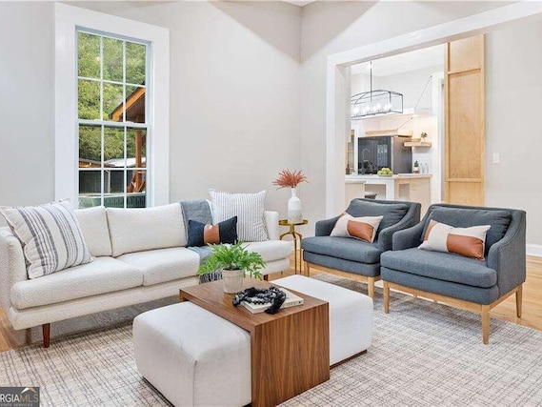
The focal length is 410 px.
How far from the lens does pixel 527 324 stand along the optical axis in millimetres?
3026

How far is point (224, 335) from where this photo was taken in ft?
6.46

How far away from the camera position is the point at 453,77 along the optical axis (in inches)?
234

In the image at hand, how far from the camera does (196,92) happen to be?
186 inches

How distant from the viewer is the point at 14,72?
11.8 feet

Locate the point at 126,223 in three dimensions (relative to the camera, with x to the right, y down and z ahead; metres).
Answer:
(-1.24, 0.17, 3.59)

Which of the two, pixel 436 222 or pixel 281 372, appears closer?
pixel 281 372

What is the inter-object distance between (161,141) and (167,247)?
4.14 ft

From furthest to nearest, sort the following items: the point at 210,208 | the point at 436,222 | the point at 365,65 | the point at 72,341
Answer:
the point at 365,65
the point at 210,208
the point at 436,222
the point at 72,341

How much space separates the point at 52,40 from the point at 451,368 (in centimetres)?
408

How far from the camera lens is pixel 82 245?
10.2 ft

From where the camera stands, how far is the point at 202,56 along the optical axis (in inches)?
187

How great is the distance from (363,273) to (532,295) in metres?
1.64

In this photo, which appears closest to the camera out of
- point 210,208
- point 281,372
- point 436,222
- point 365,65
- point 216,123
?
point 281,372

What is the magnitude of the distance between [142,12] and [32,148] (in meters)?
1.75

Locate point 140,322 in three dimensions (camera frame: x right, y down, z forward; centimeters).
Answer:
(-70, 64, 225)

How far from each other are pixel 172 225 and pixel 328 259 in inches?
57.4

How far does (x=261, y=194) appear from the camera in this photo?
169 inches

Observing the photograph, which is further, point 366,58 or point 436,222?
point 366,58

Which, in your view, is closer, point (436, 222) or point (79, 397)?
point (79, 397)

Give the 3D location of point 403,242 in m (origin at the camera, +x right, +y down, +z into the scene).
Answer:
(1.10, 0.33, 3.42)

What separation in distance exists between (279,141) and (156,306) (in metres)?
2.87

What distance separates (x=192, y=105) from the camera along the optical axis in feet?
15.4
